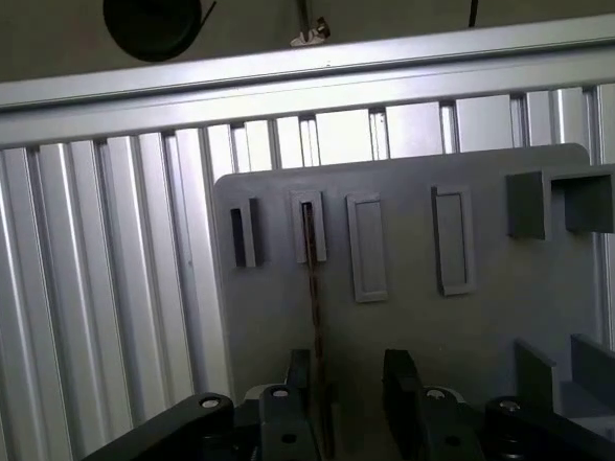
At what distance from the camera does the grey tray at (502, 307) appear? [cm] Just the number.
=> 22.7
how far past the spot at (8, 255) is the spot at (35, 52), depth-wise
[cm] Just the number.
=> 82.2
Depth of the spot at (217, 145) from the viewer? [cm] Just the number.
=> 23.6
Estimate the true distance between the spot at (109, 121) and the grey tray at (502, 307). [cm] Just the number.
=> 24.6
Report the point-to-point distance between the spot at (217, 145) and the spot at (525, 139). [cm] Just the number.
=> 17.5
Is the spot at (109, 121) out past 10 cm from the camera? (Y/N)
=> Y
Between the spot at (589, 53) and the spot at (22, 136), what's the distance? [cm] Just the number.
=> 32.4
